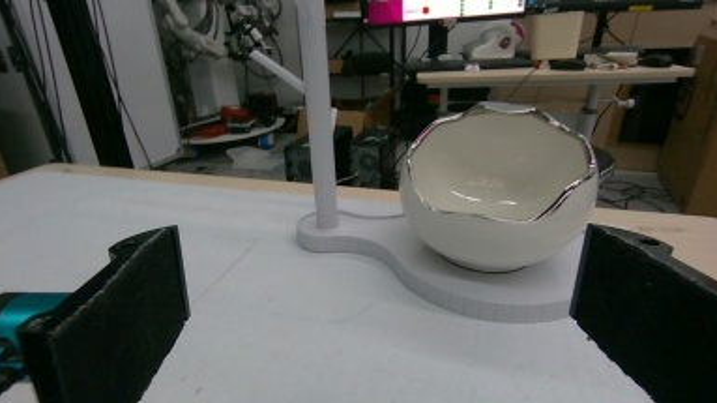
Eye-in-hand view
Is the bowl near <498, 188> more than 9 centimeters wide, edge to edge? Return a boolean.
True
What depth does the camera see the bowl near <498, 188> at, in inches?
In camera coordinates, the bowl near <498, 188> has a depth of 12.5 inches.
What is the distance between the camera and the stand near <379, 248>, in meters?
Seen from the camera, the stand near <379, 248> lies at a depth of 0.341 meters.
